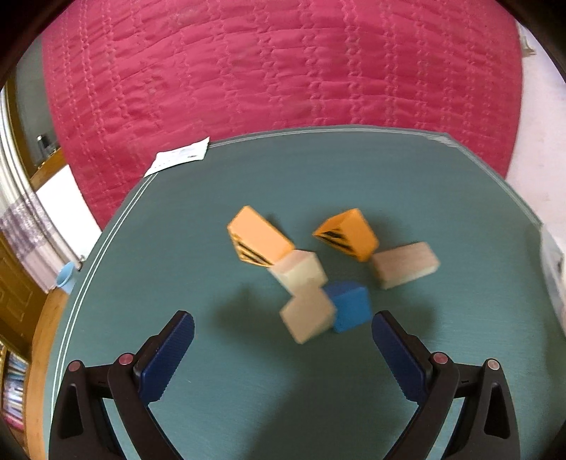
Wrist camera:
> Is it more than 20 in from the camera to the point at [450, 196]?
nope
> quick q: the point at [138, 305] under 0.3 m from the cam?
yep
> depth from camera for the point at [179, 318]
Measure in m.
0.094 m or so.
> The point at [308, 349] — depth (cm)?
The depth is 14.0 cm.
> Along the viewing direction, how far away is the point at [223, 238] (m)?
About 0.226 m from the camera.
